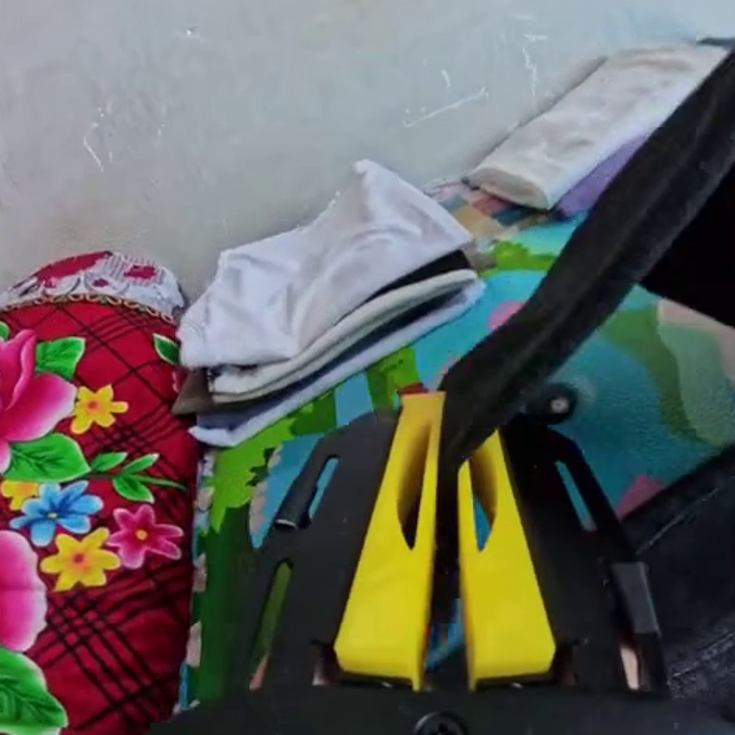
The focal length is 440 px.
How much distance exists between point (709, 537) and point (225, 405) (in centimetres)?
53.9

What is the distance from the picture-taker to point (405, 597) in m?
0.068

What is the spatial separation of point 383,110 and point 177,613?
883mm

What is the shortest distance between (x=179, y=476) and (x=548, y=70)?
102.4 cm

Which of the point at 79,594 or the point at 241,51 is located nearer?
the point at 79,594

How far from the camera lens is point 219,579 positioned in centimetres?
42.2

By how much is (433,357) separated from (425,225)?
6.66 inches

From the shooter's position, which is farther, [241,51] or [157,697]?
[241,51]

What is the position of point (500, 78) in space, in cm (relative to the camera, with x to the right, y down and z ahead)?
(25.3, -61.7, 78.3)

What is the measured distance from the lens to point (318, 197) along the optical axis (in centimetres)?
87.6

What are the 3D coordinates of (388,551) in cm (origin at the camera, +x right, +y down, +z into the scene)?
(0.3, 3.4, 7.6)

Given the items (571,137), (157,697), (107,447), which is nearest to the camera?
(157,697)

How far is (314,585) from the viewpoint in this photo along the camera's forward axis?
71 mm

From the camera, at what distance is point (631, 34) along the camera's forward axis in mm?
730

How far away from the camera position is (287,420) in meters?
0.569

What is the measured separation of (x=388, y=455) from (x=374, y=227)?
1.711 ft

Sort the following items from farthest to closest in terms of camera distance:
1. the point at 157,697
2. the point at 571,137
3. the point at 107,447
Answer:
1. the point at 571,137
2. the point at 107,447
3. the point at 157,697

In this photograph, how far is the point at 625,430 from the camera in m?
0.329

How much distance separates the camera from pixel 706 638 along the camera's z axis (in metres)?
0.186

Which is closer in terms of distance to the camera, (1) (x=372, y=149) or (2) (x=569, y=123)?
(2) (x=569, y=123)

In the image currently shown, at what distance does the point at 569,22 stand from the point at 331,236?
2.406 ft

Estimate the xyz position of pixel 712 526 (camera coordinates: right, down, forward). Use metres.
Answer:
(0.239, 0.112, 0.230)

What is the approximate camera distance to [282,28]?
67.6 cm
